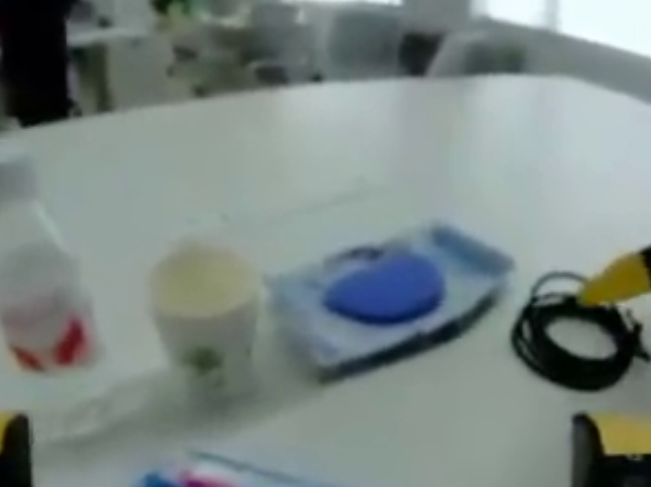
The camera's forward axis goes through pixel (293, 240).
I need the 3D location of the blue disc in the camera's coordinate frame (x forward, y left, z up). What is it in cm? Answer: (37.6, -8.0, -5.6)
Roughly where is the paper cup relative to the camera, in cm? Use x forward, y left, z up for the axes and give x, y, z. Answer: (26.5, 5.4, -3.8)
Report the vector from the camera to the small plastic bottle as three numbers in cm, with axes x forward, y left, z up. Answer: (19.5, 12.5, -2.6)
